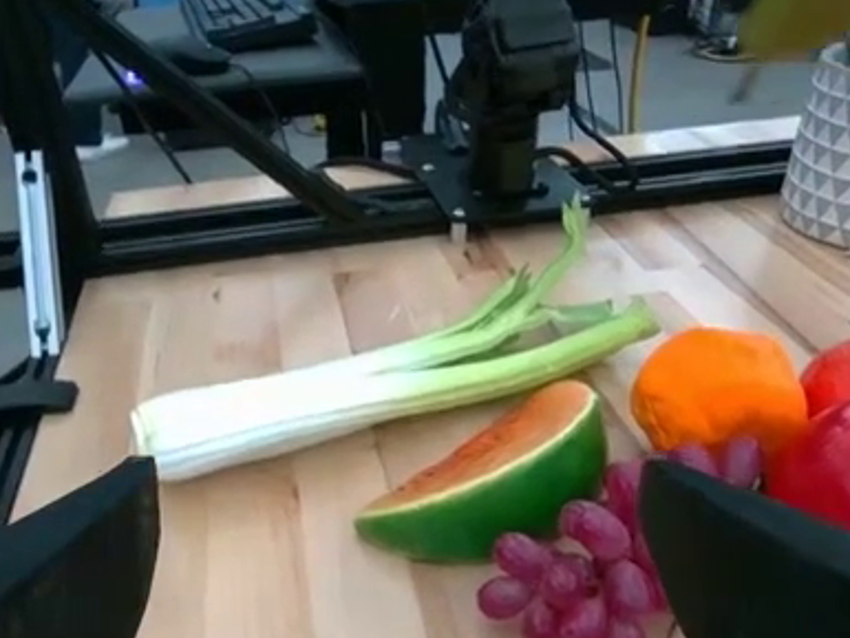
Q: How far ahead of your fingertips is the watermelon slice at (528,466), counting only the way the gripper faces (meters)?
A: Still 0.181 meters.
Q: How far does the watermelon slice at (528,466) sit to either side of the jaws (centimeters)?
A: Around 7.0 centimeters to the right.
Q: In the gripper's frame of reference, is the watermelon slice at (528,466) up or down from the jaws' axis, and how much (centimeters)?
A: The gripper should go 9.7 centimeters down.
